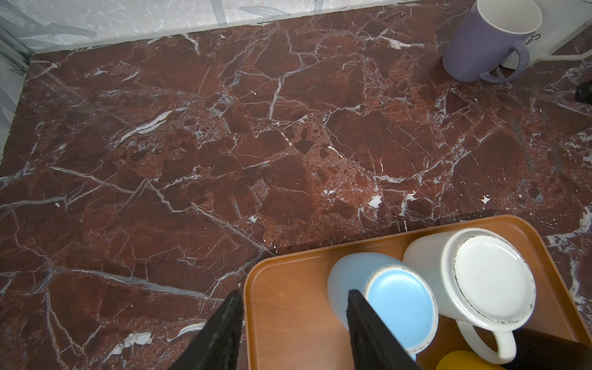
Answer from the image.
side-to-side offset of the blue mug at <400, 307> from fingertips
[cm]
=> Right by 8.2 cm
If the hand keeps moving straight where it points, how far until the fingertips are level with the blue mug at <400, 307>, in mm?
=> ~40 mm
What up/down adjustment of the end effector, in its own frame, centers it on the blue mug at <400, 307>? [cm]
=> Down by 6.3 cm
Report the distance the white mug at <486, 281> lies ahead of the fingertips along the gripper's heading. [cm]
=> ~6.6 cm
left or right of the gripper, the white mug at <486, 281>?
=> Right
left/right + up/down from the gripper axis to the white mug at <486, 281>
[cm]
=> Right by 17.3 cm and down by 6.8 cm
